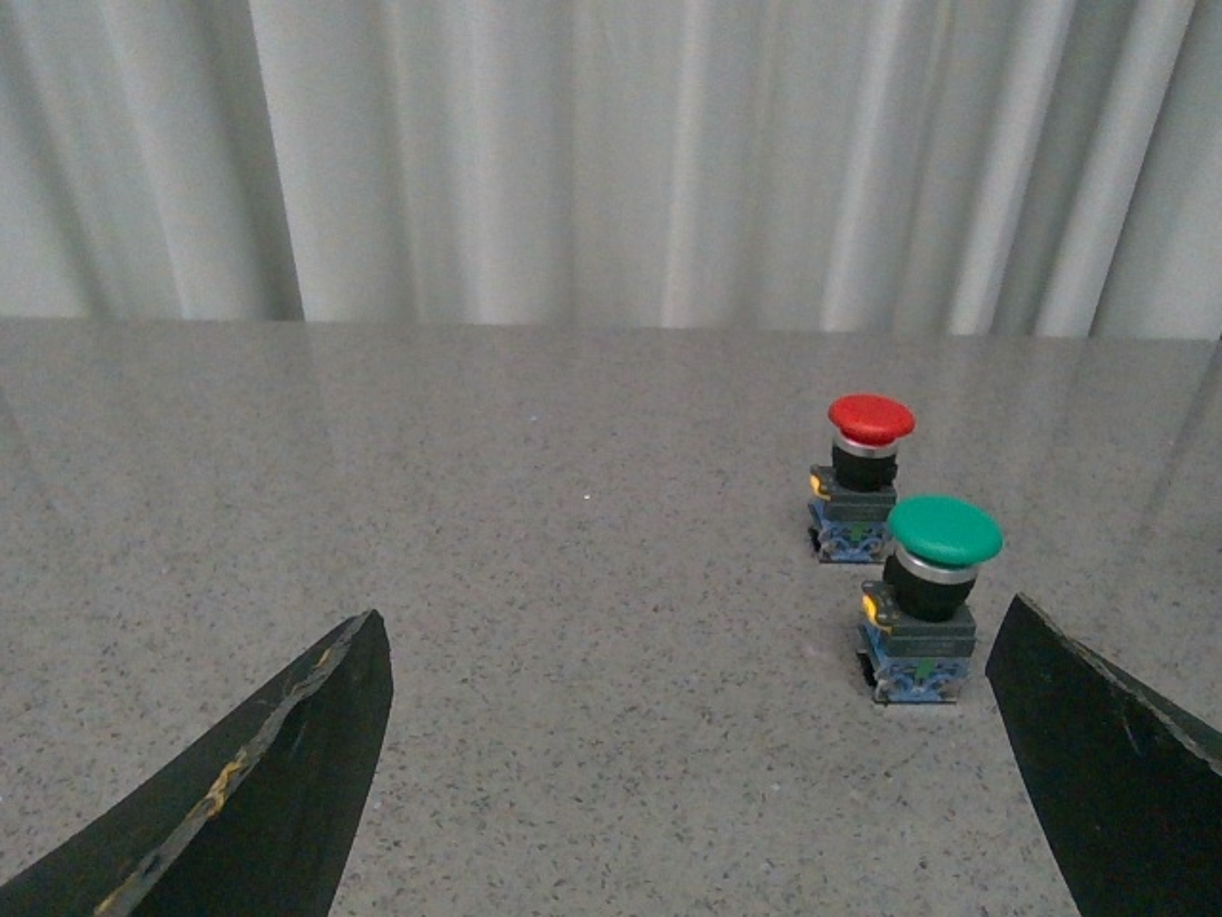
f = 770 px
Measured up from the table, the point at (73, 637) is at 0 cm.
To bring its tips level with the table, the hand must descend 15 cm.
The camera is 22 cm above the table.
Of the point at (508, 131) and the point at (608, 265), the point at (508, 131) is higher.
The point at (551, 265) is 5 cm above the table.
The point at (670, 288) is 4 cm above the table.
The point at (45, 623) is 0 cm above the table.
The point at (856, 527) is 2 cm above the table.
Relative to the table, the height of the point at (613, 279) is 4 cm.
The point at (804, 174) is 13 cm above the table.
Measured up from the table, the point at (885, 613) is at 4 cm.
